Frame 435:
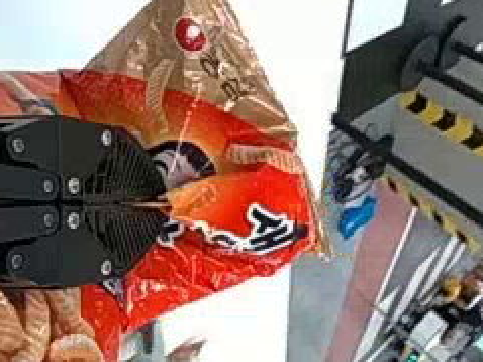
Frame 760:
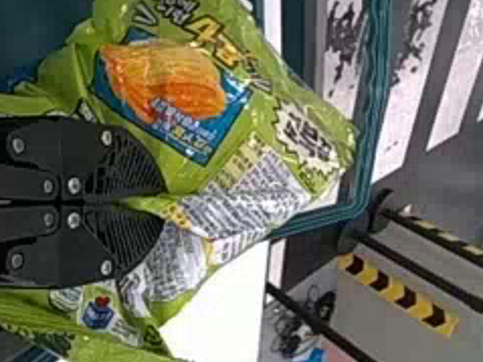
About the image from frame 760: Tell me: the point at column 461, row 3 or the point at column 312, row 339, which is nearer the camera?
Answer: point at column 461, row 3
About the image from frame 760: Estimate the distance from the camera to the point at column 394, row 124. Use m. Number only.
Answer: 2.47
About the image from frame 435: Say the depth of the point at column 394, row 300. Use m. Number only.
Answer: 6.28
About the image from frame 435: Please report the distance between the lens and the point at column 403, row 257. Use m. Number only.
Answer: 4.97
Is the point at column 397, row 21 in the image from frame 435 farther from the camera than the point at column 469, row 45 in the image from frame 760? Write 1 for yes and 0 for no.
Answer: 0
